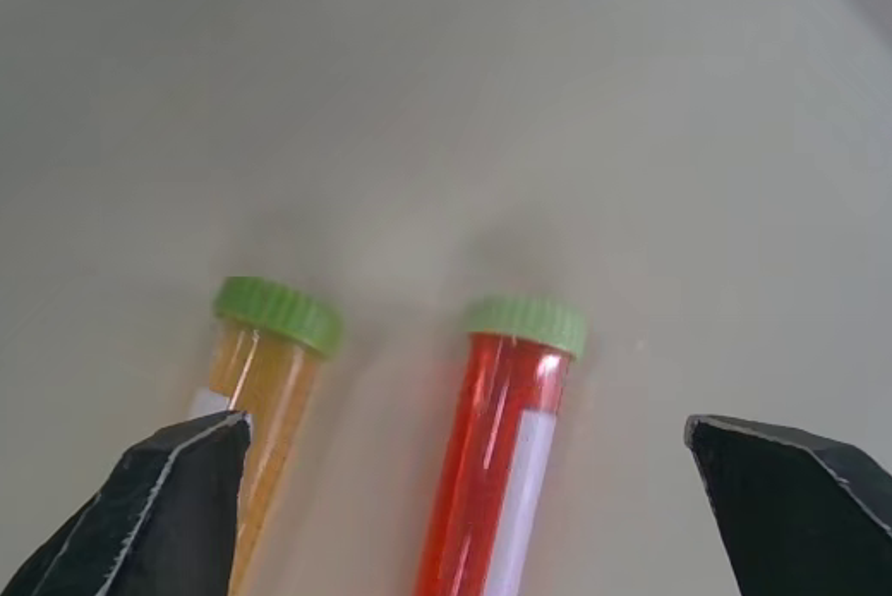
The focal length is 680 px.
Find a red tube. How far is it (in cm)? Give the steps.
Position in the image: (498, 495)
Edge pixels: (434, 496), (533, 515)
Size in the image = sqrt((533 - 434)^2 + (515 - 496)^2) = 101 px
Real size ≈ 2.8 cm
Depth = focal length * real size / size in the image = 680 * 2.8 / 101 = 18.9 cm
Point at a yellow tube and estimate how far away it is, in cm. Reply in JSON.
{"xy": [259, 387], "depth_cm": 17.8}
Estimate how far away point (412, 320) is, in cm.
20.7
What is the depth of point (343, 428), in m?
0.200
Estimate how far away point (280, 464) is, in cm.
18.6
